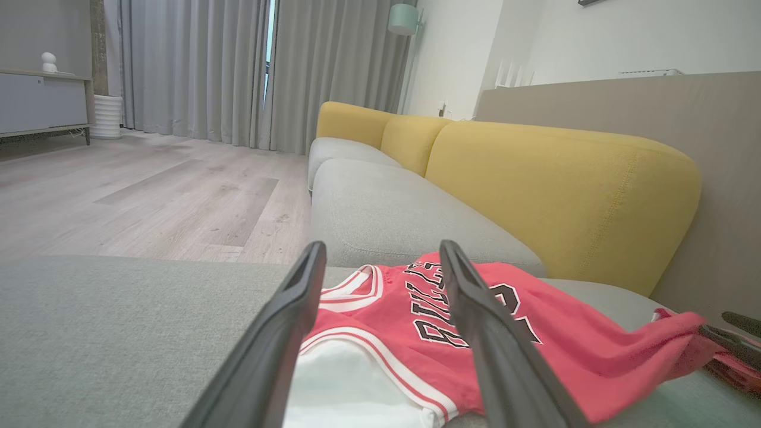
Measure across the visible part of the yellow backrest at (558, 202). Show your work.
Real span ≈ 40.3 cm
Endpoints: (546, 267), (573, 130)
Apparent span = √((573 - 546)² + (267 - 130)²) = 140 px
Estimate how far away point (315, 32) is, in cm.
302.9
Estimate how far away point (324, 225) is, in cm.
73.8
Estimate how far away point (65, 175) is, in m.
1.45
